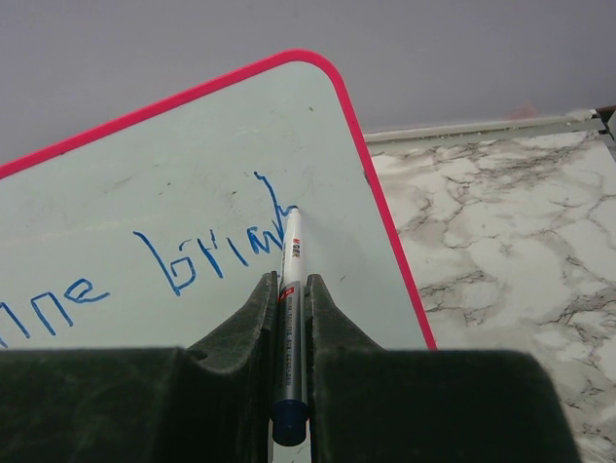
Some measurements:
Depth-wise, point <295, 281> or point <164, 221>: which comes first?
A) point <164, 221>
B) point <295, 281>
B
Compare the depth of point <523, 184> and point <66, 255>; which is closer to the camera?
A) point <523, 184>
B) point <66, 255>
B
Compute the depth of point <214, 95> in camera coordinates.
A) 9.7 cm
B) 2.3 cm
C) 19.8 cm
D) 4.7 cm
C
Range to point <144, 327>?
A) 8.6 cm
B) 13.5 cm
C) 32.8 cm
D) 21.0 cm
D
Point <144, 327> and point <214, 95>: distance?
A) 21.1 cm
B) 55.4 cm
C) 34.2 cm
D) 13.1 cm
D
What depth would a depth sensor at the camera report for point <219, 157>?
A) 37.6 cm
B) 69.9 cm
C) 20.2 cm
C
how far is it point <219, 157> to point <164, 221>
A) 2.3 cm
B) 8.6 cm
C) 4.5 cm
C
